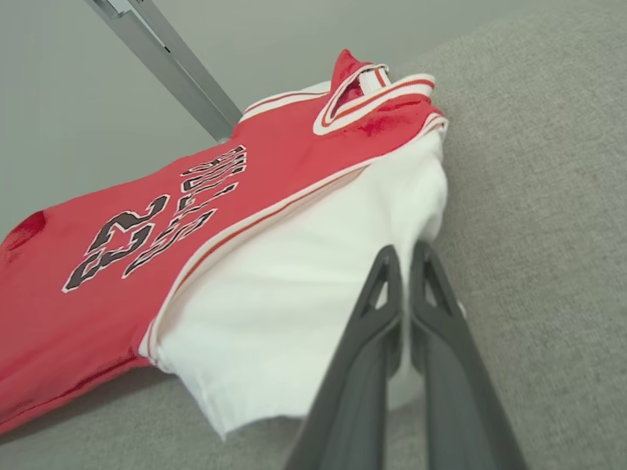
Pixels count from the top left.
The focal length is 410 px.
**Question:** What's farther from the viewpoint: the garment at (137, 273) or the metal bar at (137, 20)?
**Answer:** the metal bar

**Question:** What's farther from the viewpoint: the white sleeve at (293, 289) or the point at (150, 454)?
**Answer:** the point at (150, 454)

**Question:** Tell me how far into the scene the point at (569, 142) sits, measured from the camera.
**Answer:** It's 175 millimetres away.

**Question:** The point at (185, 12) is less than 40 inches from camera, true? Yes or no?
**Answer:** yes

